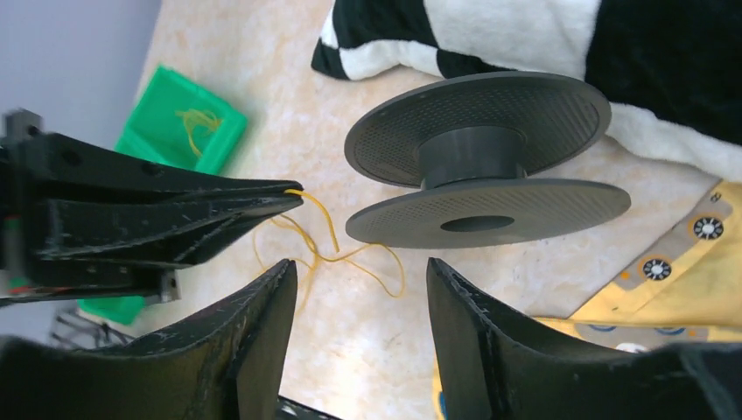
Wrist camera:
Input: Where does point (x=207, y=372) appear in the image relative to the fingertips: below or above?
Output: In the image, point (x=207, y=372) is below the fingertips.
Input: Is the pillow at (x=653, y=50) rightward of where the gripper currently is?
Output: yes
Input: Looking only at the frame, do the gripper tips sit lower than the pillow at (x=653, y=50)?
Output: Yes.
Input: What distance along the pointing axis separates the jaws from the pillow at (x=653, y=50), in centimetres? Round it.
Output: The pillow at (x=653, y=50): 15cm.
